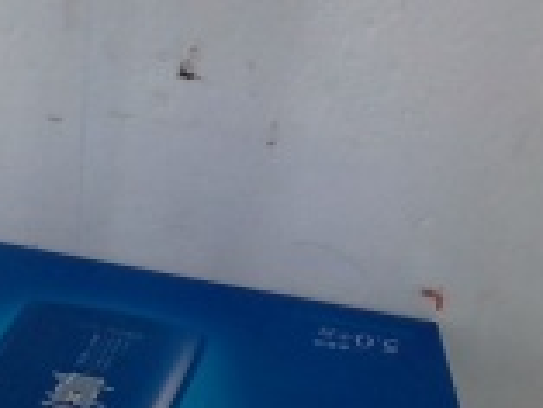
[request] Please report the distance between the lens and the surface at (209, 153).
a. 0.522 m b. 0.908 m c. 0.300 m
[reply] c
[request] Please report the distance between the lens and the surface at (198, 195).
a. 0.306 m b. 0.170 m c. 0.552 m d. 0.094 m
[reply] a
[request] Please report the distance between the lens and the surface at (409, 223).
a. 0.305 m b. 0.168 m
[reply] a
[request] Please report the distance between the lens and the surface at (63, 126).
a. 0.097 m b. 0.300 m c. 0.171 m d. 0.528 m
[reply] b
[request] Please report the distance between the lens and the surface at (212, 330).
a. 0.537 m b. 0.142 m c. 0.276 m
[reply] c
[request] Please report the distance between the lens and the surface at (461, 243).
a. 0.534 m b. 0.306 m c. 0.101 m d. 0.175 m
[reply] b
